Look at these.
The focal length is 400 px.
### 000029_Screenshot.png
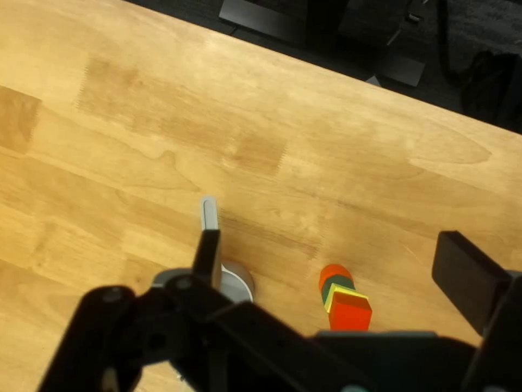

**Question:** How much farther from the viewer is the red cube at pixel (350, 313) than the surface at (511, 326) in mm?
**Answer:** 275

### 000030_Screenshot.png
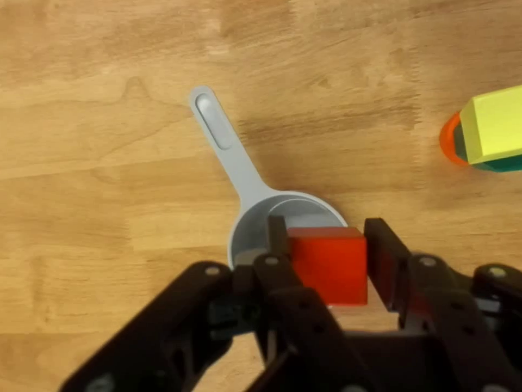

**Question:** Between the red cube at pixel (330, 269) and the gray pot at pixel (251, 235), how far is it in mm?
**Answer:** 121

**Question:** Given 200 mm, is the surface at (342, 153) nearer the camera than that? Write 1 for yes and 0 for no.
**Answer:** 0

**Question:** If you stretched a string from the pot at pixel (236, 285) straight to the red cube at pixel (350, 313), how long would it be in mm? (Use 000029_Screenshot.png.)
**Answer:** 166

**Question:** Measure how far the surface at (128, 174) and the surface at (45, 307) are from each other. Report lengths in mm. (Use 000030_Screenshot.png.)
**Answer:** 163

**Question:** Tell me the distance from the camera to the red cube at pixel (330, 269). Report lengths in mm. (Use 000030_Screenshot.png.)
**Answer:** 159

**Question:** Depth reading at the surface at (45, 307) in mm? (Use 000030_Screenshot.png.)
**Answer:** 383

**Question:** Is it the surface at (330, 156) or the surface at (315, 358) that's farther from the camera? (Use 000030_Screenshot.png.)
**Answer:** surface at (330, 156)

